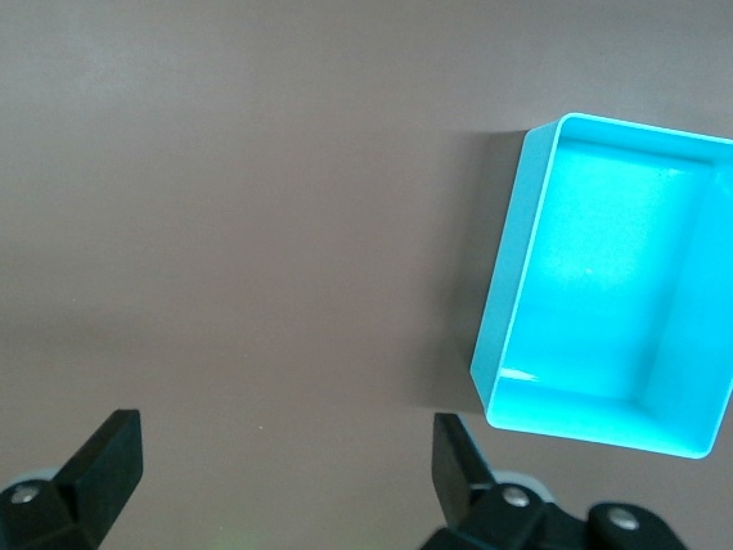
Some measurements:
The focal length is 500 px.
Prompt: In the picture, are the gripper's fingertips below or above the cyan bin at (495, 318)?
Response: Below.

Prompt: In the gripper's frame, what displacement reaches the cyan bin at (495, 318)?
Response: Right by 19.7 cm; down by 6.2 cm; forward by 36.1 cm.

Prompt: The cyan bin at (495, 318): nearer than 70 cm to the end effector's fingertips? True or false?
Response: True.

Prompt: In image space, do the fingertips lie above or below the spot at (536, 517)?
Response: Above.

